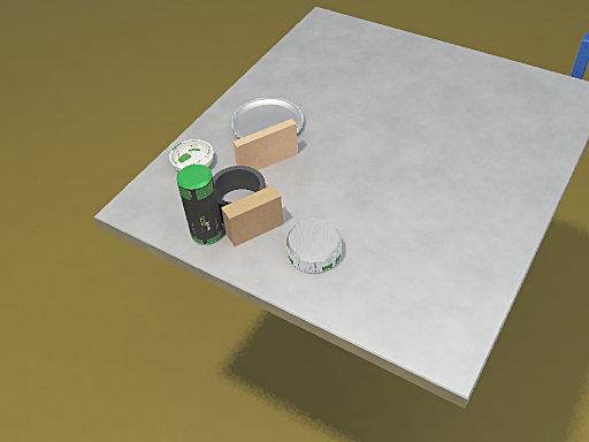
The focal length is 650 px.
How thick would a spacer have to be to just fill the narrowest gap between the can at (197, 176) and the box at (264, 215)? 0.7 cm
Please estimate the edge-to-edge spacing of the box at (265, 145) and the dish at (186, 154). 4.6 cm
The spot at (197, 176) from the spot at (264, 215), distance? 13.0 cm
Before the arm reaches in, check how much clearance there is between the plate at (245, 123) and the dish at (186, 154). 5.8 cm
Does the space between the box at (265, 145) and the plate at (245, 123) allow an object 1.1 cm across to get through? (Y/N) Y
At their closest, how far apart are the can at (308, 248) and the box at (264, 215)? 3.6 cm
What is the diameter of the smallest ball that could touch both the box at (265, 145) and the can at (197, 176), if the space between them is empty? 11.0 cm
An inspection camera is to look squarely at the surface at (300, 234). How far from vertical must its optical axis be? 0 deg
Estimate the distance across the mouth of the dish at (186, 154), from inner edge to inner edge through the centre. 7.2 cm
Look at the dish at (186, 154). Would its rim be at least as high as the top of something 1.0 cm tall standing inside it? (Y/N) Y
